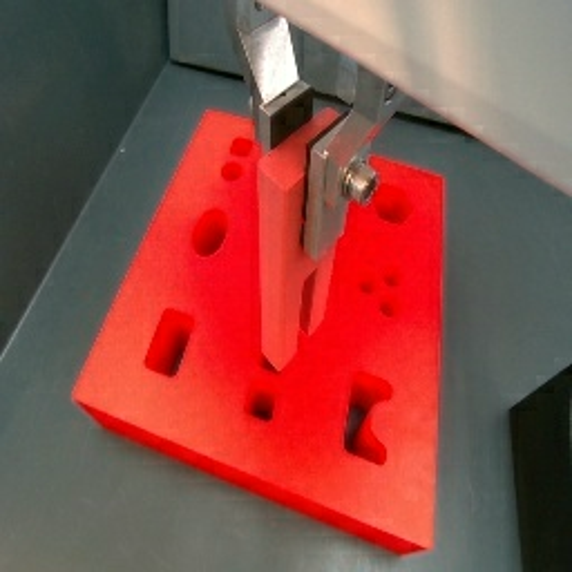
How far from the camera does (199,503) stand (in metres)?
0.24

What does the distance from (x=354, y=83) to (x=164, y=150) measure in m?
0.23

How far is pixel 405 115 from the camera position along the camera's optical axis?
42.4 cm

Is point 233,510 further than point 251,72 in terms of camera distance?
Yes

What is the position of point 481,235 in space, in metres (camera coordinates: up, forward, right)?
(0.040, 0.351, 0.204)

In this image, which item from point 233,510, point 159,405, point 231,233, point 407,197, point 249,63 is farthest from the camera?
point 407,197

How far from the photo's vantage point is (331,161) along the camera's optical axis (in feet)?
0.35

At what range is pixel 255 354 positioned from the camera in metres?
0.24

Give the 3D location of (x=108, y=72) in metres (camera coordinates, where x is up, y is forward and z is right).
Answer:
(0.171, 0.365, -0.180)

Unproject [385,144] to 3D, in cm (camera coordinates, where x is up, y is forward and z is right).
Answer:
(12.5, 40.2, 12.2)

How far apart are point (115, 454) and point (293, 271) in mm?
195

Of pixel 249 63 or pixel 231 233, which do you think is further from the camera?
pixel 231 233

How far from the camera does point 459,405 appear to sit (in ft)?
0.92

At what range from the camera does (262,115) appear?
120 mm

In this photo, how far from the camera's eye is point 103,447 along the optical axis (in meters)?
0.26

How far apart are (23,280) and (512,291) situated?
440 millimetres

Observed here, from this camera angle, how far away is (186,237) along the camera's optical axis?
276 mm

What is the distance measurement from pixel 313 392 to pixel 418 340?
0.08m

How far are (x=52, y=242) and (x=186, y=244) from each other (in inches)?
5.75

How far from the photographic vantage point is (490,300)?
320 millimetres

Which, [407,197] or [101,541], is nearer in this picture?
[101,541]

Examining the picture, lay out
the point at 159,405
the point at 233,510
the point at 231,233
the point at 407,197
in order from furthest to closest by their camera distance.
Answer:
the point at 407,197, the point at 231,233, the point at 233,510, the point at 159,405

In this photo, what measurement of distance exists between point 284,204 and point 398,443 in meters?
0.15
